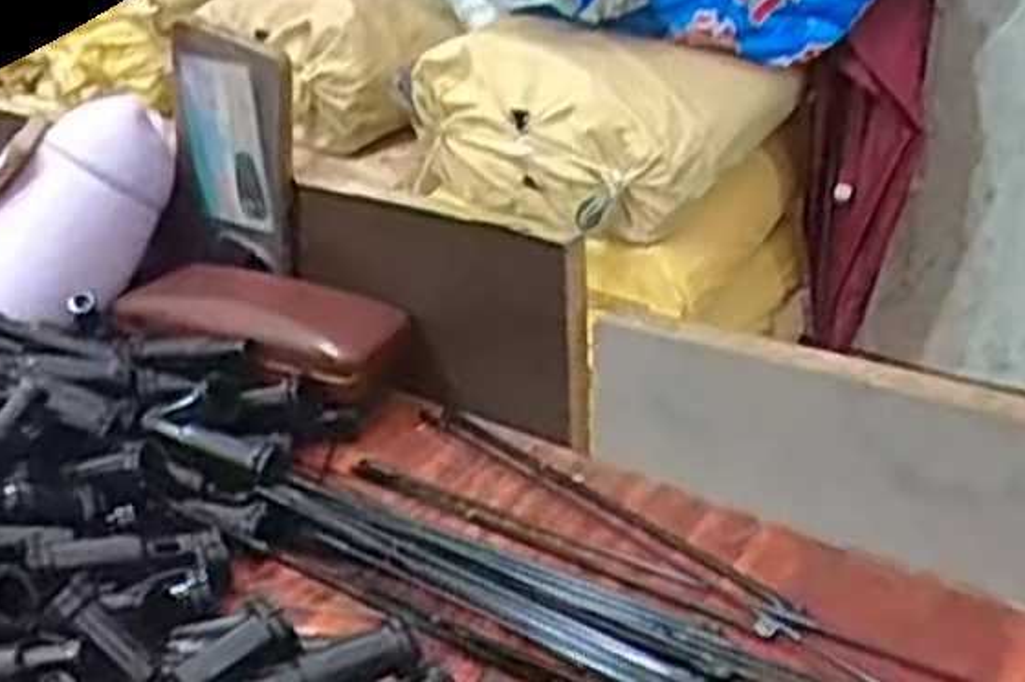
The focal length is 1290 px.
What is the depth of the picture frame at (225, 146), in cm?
66.4
